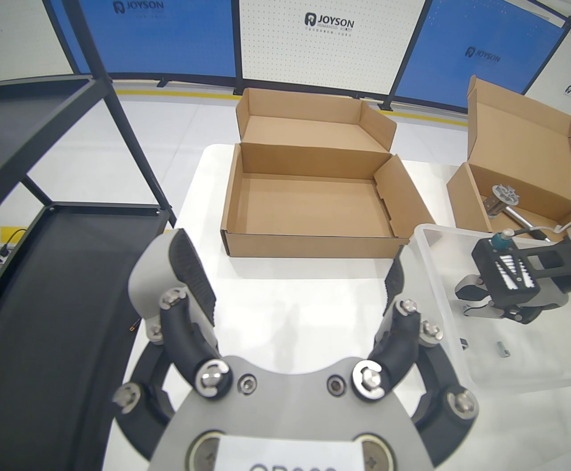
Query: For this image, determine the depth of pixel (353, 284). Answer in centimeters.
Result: 32.9 centimeters
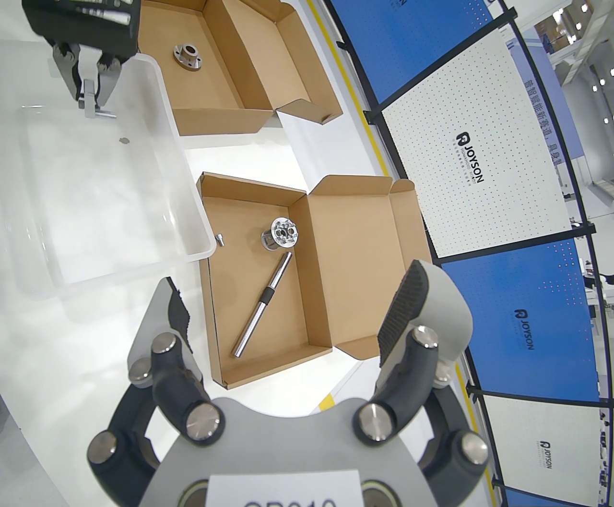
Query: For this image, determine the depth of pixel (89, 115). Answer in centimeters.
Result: 25.7 centimeters
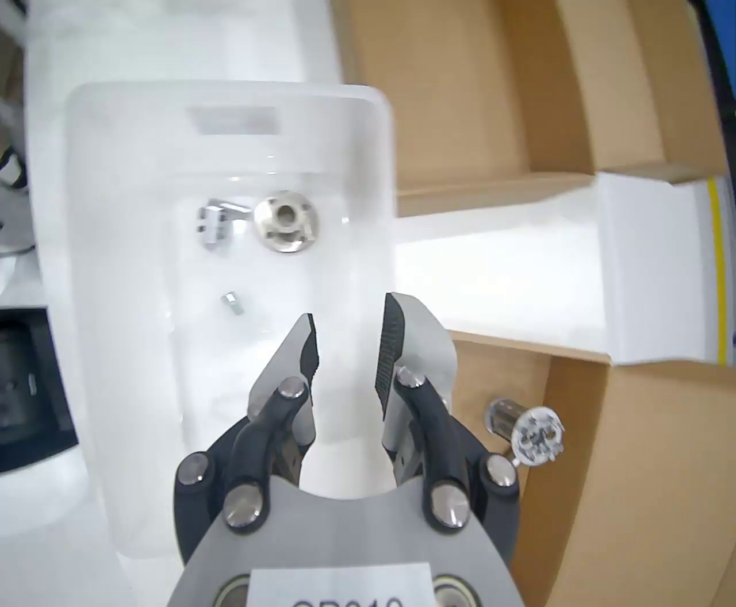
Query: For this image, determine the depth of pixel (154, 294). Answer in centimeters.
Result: 24.5 centimeters
